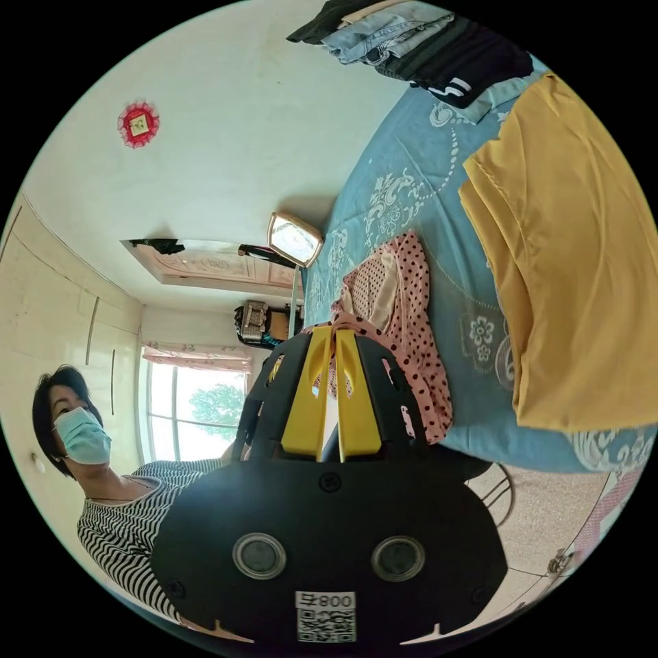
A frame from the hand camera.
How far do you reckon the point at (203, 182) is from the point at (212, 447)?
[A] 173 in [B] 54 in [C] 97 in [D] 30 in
A
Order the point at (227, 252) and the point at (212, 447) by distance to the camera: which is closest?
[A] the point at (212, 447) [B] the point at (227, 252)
B
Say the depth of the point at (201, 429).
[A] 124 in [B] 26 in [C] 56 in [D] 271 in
A
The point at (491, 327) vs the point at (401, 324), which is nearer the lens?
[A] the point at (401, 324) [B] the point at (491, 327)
B
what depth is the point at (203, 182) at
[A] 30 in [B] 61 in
A
